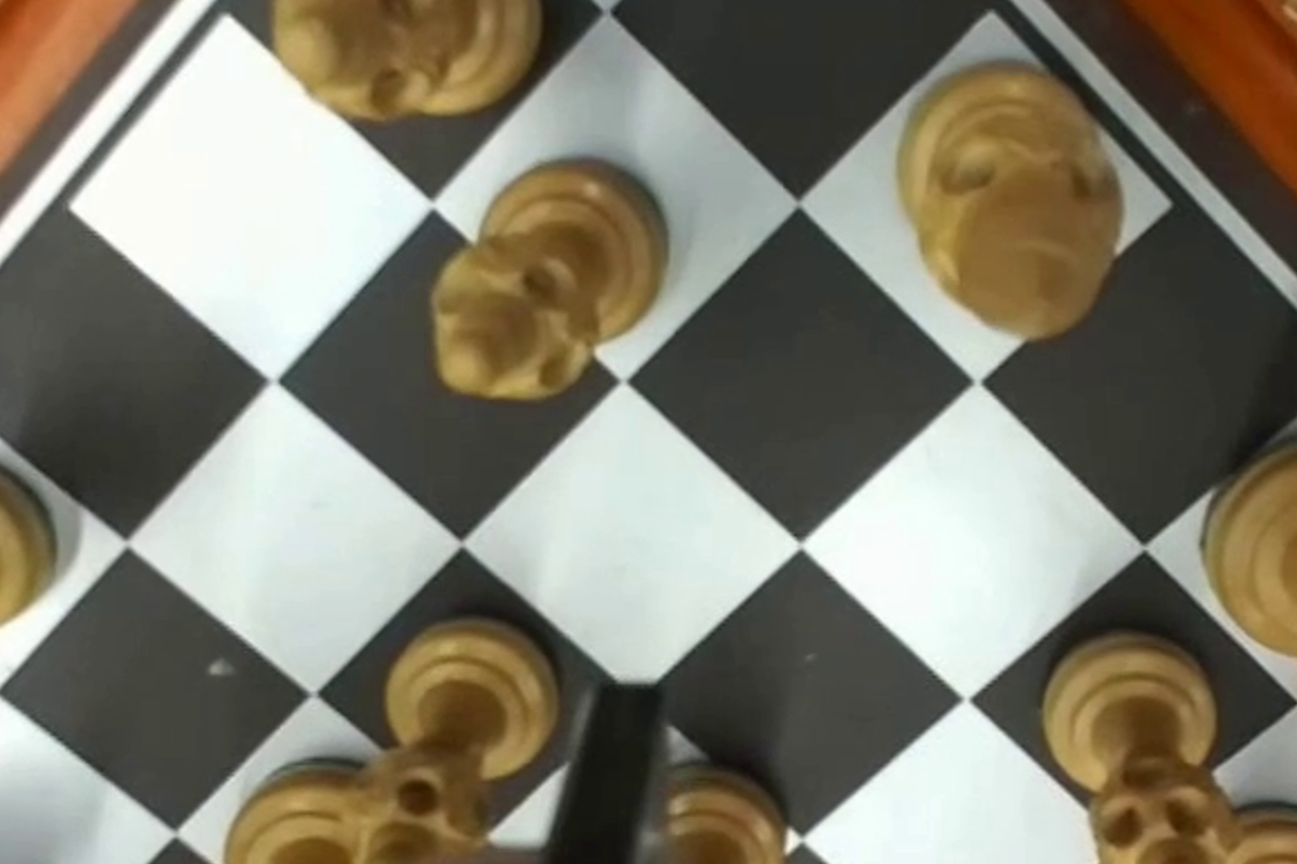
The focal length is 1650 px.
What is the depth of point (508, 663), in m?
0.27
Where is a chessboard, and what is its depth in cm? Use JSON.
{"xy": [833, 501], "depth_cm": 26.6}
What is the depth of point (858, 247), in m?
0.25
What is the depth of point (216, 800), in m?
0.29
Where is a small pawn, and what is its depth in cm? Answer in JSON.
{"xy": [544, 288], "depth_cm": 20.6}
